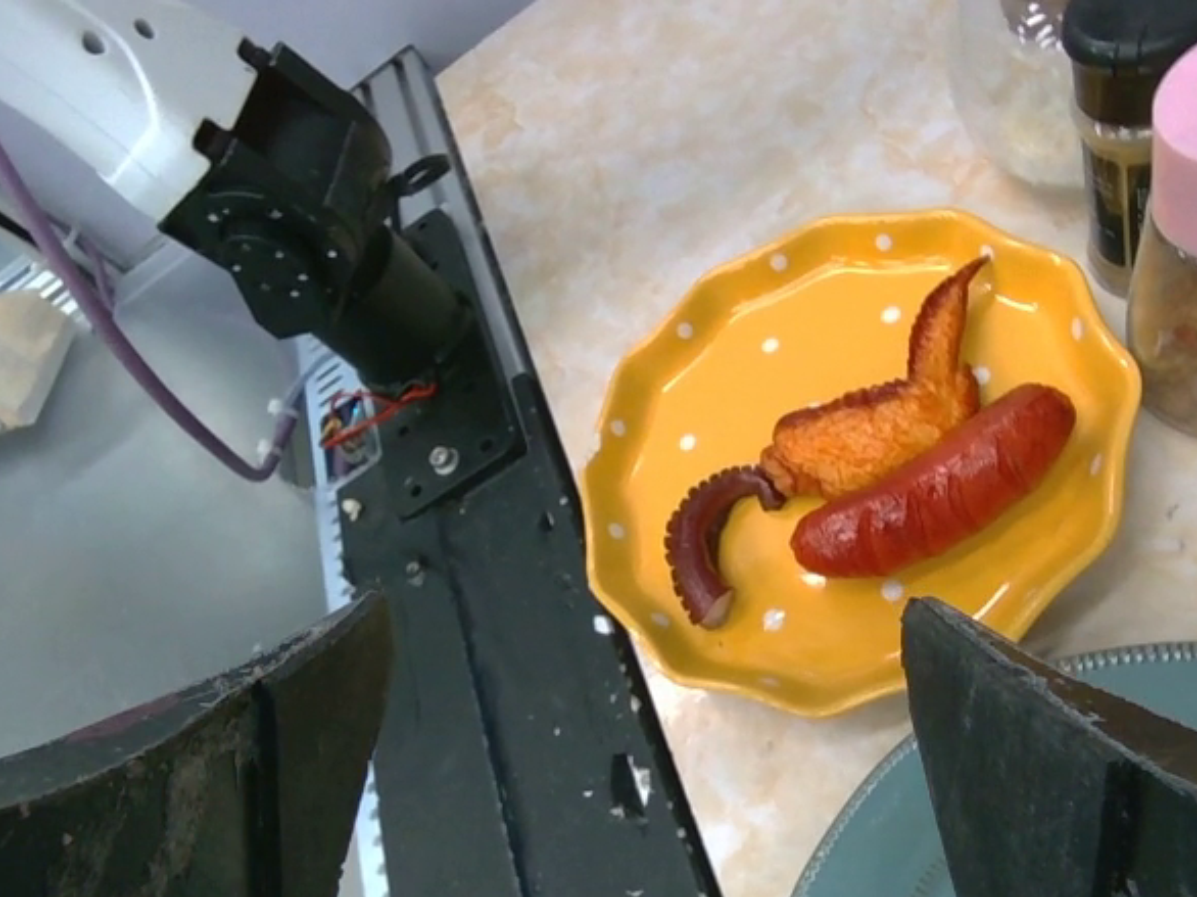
If a tool must reach the sausage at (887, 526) from the side not facing the tentacle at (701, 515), is that right or left, from the camera's view?
right
Between the claim that the tentacle is further left than the sausage and the claim that the sausage is further left than the tentacle, which is mistaken, the second claim or the first claim?
the second claim
